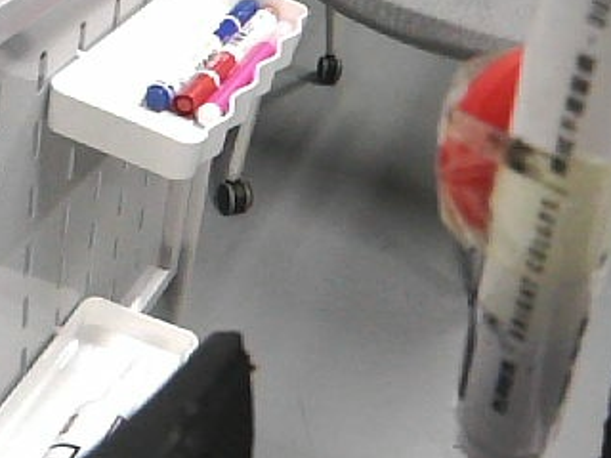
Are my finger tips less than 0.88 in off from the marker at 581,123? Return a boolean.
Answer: false
